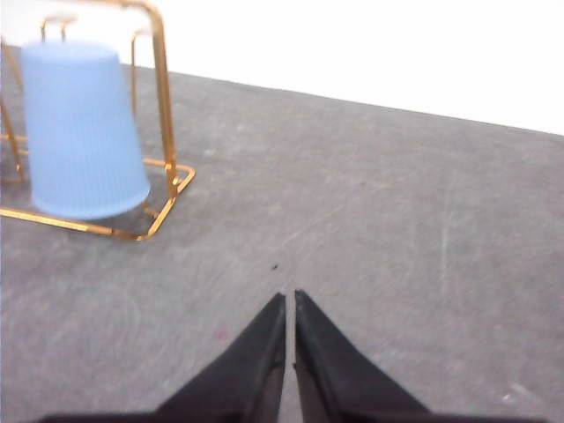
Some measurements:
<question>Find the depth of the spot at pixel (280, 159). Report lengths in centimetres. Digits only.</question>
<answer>48.1</answer>
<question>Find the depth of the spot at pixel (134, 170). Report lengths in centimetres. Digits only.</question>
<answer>29.5</answer>
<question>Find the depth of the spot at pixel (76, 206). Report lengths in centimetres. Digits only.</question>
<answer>27.5</answer>
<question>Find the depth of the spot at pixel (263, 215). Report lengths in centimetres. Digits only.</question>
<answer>38.2</answer>
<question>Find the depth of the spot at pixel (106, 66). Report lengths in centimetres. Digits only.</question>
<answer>25.1</answer>
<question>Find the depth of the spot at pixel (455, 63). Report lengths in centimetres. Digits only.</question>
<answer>62.6</answer>
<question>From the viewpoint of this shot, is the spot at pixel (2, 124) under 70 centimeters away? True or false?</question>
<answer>true</answer>
